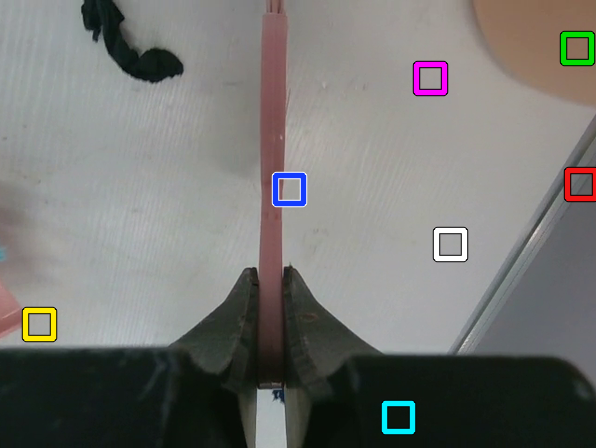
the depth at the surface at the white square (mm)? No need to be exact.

362 millimeters.

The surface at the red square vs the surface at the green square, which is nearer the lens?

The surface at the green square.

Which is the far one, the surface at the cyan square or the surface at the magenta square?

The surface at the magenta square.

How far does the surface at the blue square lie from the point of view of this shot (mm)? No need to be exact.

313 millimeters.

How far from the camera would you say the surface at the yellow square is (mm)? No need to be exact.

317 millimeters.

